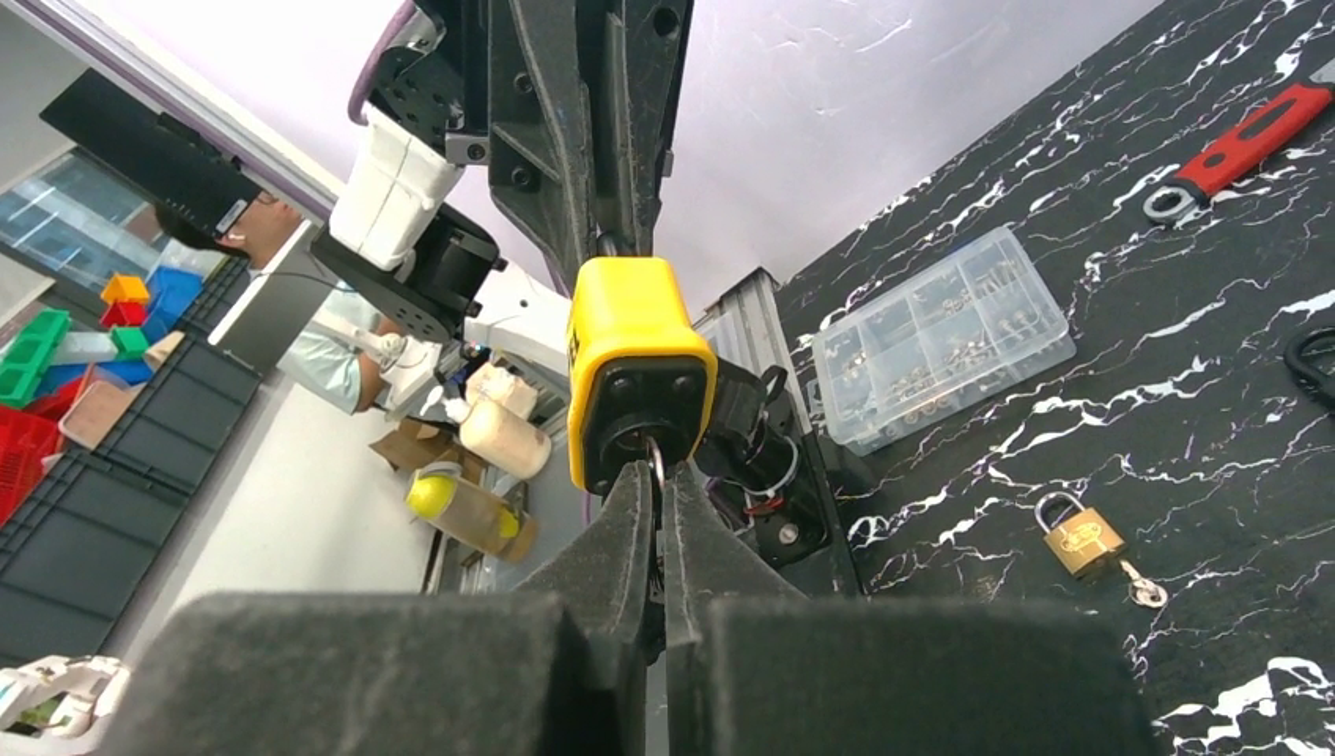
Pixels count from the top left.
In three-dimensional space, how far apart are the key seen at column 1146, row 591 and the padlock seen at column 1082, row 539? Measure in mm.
44 millimetres

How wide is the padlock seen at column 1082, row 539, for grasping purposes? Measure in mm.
37 millimetres

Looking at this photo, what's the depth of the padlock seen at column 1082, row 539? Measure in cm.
42.9 centimetres

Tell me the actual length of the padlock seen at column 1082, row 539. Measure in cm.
6.1 centimetres

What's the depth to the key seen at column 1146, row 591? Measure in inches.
15.7 inches

